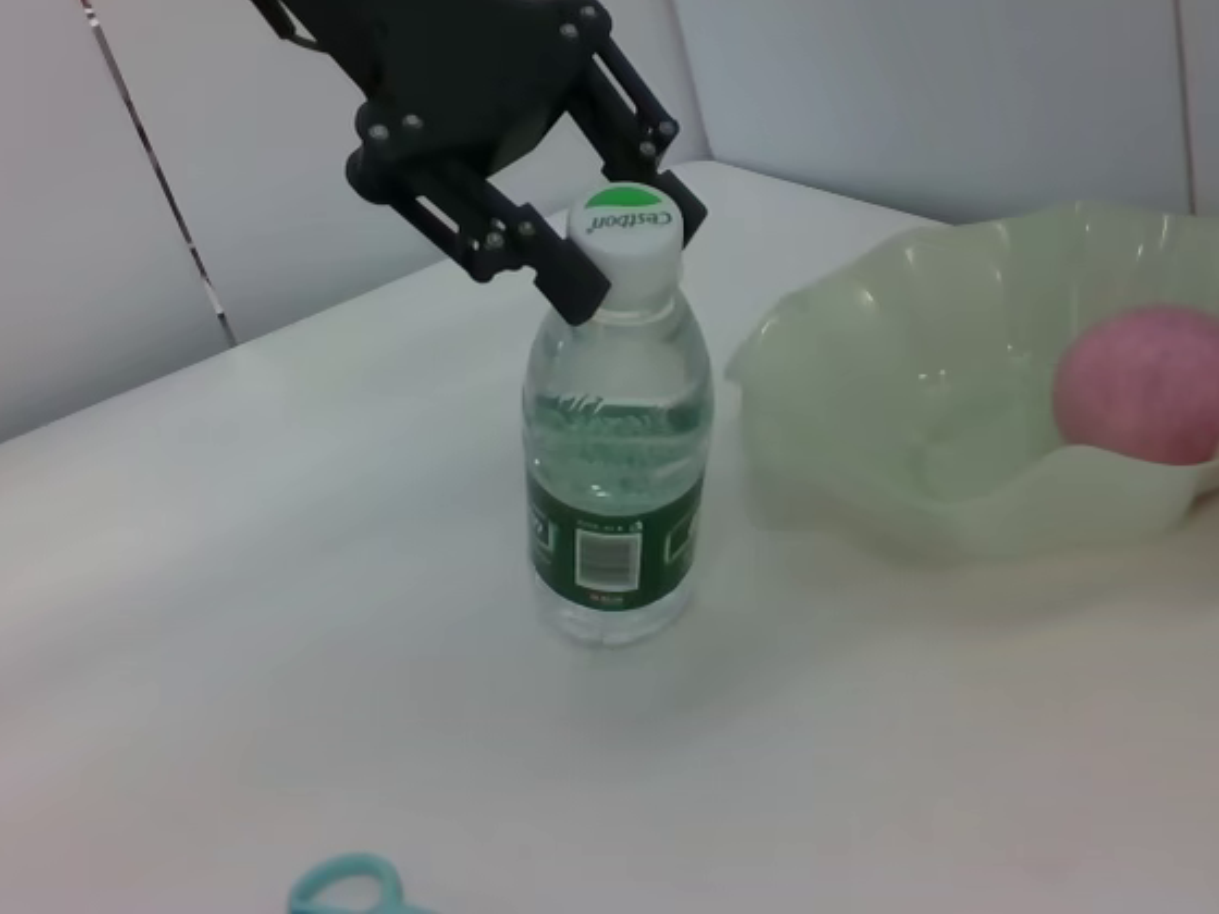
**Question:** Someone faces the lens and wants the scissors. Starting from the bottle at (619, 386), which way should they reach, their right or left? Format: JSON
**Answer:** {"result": "right"}

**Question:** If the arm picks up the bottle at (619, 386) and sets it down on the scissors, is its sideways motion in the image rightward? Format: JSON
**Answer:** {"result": "no"}

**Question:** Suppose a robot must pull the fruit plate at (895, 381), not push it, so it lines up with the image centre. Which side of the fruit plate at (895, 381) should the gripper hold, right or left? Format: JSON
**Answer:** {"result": "left"}

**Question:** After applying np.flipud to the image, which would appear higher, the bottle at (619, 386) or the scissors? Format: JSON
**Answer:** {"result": "the scissors"}

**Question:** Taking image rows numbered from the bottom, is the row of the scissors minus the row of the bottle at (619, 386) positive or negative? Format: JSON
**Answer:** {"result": "negative"}

